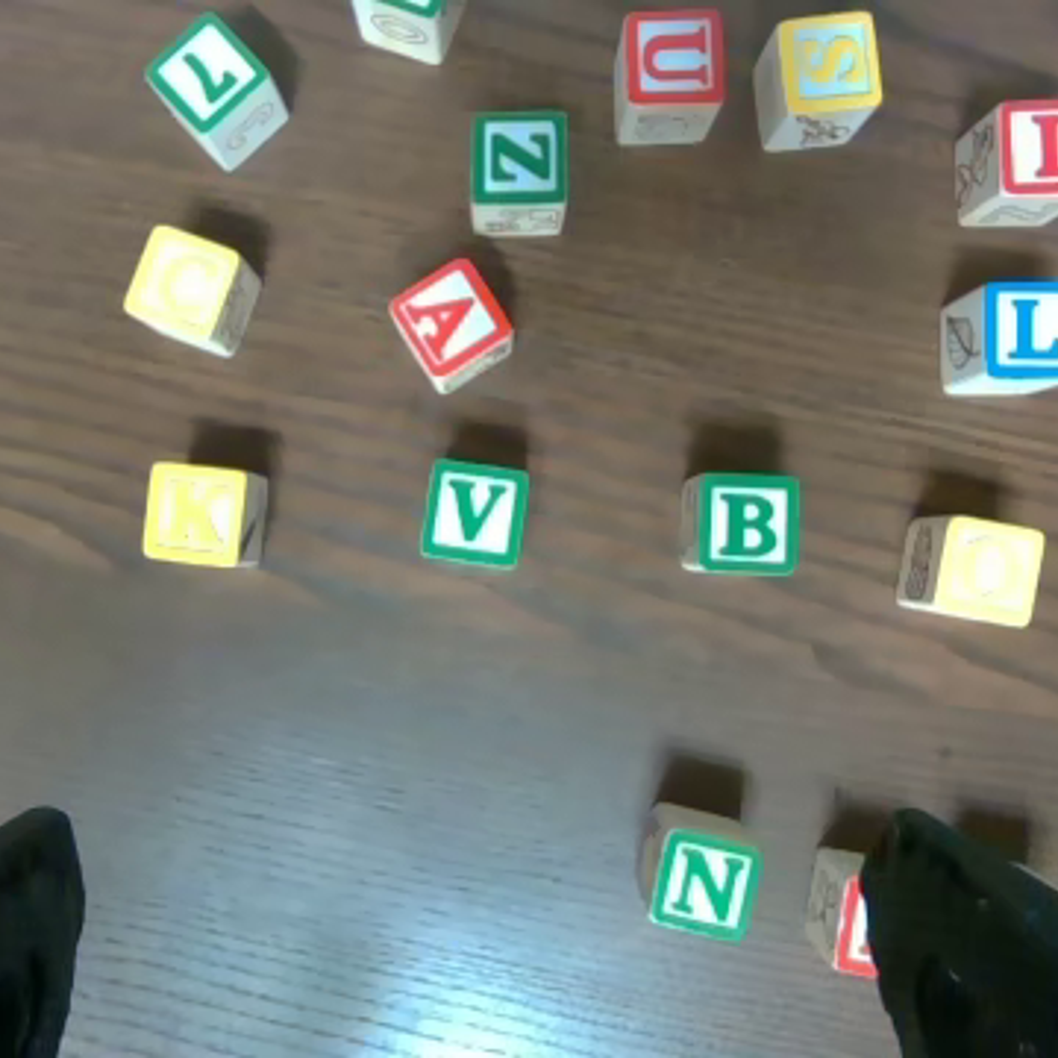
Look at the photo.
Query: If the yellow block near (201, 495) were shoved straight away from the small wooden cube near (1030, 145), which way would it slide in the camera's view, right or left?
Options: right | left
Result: left
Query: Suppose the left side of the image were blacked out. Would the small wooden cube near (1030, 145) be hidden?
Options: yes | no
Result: no
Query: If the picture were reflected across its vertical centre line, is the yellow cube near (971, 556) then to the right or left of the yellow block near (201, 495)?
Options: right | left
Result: left
